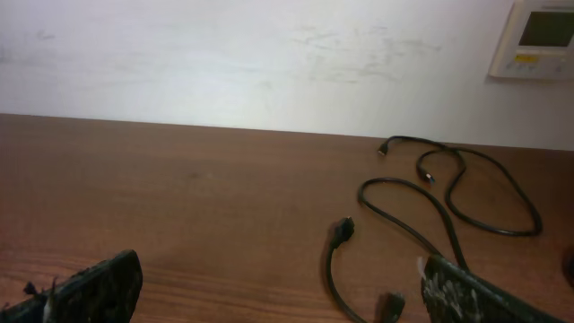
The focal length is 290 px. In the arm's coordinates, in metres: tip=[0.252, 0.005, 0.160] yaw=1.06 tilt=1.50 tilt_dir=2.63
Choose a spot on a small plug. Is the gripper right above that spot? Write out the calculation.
Small plug: pixel (345, 225)
Going straight down, the gripper lands: below the image
Error right in the image ≈ 0.078 m
Error up in the image ≈ 0.215 m
Image right, in the arm's axes = (cos(yaw), sin(yaw)) = (cos(1.06), sin(1.06)) = (0.489, 0.872)
Image up, in the arm's axes = (-sin(yaw), cos(yaw)) = (-0.872, 0.489)
Move = error right * image right + error up * image up = 0.078 * (0.489, 0.872) + 0.215 * (-0.872, 0.489) = (-0.149, 0.173) m
Target = tip + move = (0.252, 0.005) + (-0.149, 0.173) = (0.103, 0.178) m
Distance to move = sqrt((-0.149)^2 + 0.173^2) = 0.228 m
Lined up (within 0.02 m)? 0.228 >= 0.02, so no
